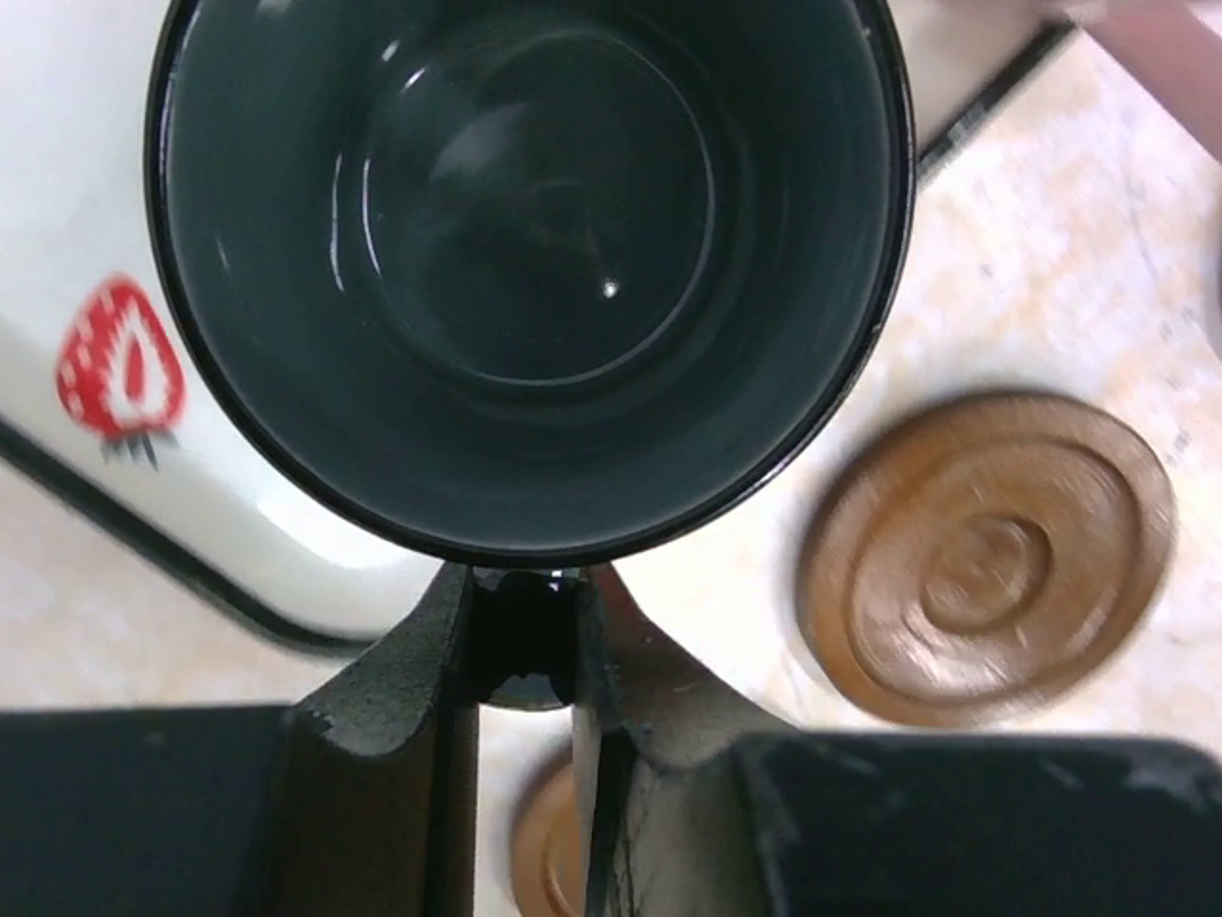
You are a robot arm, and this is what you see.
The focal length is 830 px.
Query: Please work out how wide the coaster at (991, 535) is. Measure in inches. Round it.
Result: 4 inches
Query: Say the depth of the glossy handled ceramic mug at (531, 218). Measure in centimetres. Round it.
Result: 13 centimetres
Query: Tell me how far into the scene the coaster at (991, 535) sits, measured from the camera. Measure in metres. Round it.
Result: 0.24 metres
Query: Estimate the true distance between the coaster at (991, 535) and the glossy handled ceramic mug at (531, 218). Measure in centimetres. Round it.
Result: 18 centimetres
